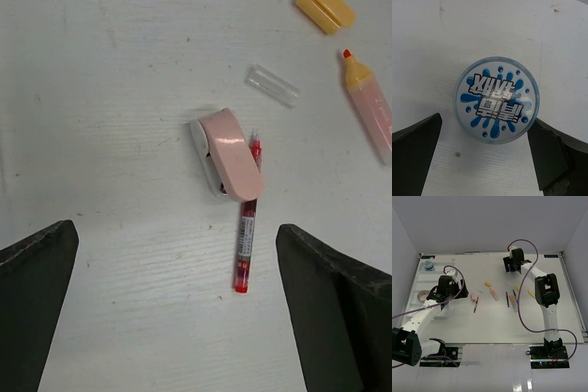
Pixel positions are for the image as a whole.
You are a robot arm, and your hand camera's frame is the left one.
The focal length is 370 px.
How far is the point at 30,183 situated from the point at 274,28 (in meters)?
0.211

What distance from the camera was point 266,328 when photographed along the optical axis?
295mm

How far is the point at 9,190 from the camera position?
237 mm

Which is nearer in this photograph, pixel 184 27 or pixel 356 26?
pixel 184 27

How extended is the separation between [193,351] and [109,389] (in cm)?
6.6

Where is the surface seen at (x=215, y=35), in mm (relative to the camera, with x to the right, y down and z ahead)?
(15, -118, 268)

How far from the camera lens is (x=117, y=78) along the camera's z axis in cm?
25.1

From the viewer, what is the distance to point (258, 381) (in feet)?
0.973

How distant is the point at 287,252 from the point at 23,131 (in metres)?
0.188

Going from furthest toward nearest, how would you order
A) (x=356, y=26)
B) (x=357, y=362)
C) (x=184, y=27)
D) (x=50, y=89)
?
1. (x=356, y=26)
2. (x=184, y=27)
3. (x=50, y=89)
4. (x=357, y=362)

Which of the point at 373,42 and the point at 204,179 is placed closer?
the point at 204,179

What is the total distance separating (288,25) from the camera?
0.283 m

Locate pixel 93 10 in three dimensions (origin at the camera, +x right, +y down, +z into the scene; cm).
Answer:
(-6.9, -12.5, 24.3)

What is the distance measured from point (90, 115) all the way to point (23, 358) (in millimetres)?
176

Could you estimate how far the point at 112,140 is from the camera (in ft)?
0.829

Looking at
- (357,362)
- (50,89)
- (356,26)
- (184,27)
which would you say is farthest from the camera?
(356,26)

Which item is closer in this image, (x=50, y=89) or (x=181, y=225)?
(x=50, y=89)

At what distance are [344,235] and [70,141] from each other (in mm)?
230

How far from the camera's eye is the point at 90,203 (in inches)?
9.90

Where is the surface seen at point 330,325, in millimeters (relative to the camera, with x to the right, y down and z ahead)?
(35, 34, 96)

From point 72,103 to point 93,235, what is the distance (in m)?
0.091

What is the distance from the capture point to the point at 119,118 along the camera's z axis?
25.3 cm

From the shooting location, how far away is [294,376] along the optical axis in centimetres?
30.6
